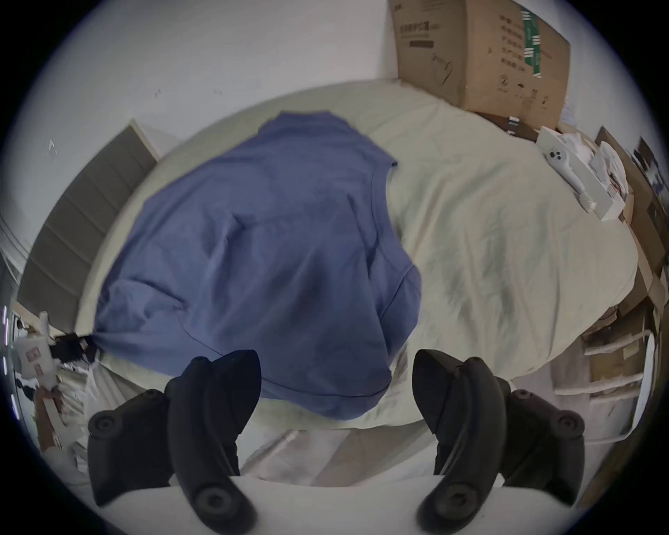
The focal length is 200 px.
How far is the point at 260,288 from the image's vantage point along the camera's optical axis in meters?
0.205

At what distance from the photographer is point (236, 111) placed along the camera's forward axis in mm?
756

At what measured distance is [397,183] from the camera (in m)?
0.232

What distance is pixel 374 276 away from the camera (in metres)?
0.170

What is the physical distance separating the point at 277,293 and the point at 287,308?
0.021 m

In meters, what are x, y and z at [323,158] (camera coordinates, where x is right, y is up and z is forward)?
(-0.017, 0.175, 0.286)

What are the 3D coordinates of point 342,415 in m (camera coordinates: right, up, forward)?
(0.006, -0.114, 0.126)

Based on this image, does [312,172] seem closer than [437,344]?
No

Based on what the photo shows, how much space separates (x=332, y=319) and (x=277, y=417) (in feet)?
0.335

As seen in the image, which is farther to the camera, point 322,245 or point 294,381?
point 322,245

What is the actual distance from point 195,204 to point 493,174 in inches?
20.60

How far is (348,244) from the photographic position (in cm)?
19.1

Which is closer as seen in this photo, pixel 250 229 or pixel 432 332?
pixel 432 332

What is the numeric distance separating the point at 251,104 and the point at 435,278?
1160 millimetres

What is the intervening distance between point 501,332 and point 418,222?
0.454 ft

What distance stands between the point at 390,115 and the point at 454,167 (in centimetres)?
23.7

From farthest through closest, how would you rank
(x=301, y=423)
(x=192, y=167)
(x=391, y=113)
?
(x=192, y=167)
(x=391, y=113)
(x=301, y=423)

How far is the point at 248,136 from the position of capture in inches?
17.09

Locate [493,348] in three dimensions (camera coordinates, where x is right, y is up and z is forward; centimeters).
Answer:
(13.6, -6.9, 12.4)

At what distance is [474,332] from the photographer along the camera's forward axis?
134mm

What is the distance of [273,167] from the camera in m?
0.303

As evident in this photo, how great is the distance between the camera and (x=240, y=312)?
0.195 meters

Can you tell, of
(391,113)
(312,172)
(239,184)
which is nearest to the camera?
(312,172)
